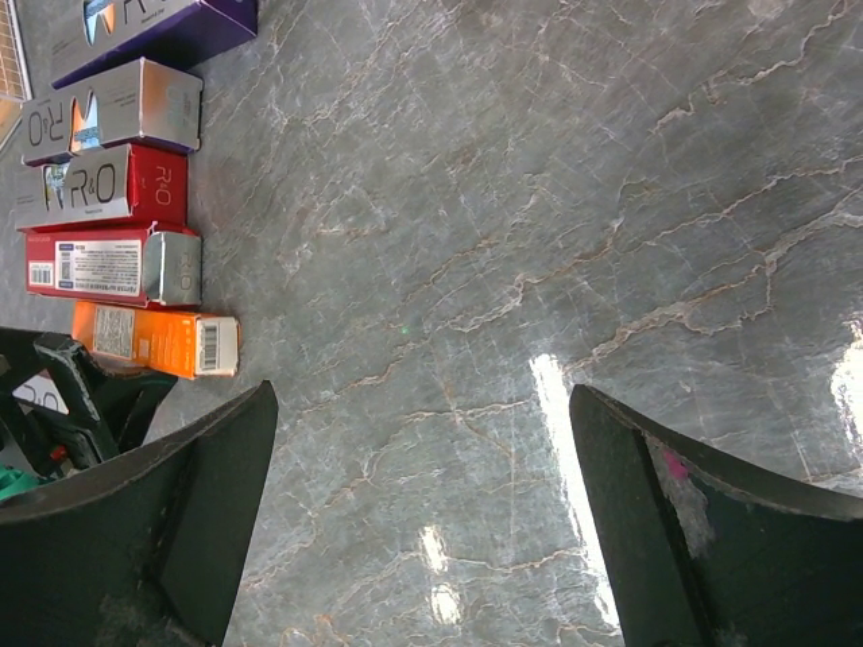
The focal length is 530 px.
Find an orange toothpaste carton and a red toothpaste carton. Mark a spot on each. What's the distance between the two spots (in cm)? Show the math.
Orange toothpaste carton: at (184, 344), depth ≈ 32.1 cm
Red toothpaste carton: at (127, 266), depth ≈ 34.2 cm
Difference in the image plane ≈ 6.9 cm
Depth difference = 34.2 - 32.1 = 2.1 cm
Distance = sqrt(difference in the image plane^2 + depth difference^2) = sqrt(6.9^2 + 2.1^2) = 7.2 cm
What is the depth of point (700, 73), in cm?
19.0
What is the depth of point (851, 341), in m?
0.169
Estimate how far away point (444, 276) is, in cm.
25.4
